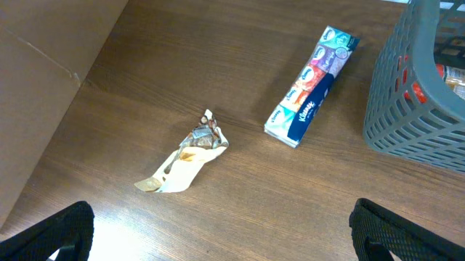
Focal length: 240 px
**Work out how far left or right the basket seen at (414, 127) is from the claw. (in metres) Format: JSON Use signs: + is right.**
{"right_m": 0.227}

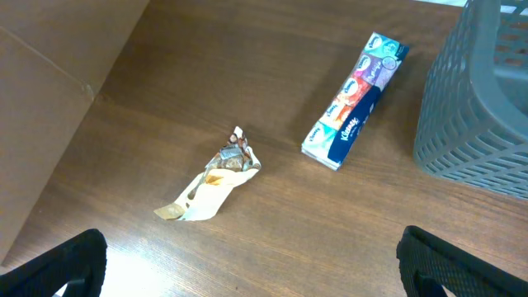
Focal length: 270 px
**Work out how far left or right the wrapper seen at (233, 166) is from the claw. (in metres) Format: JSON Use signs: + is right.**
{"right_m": -0.052}

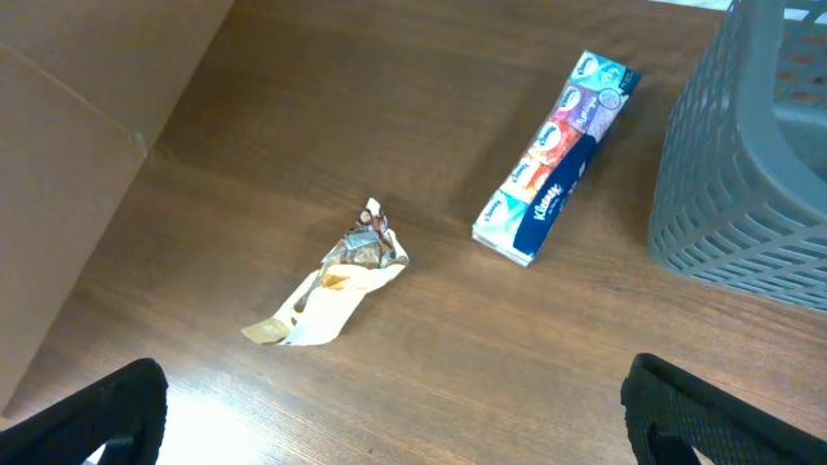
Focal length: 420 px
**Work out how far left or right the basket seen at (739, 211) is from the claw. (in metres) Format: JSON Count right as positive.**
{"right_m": 0.210}

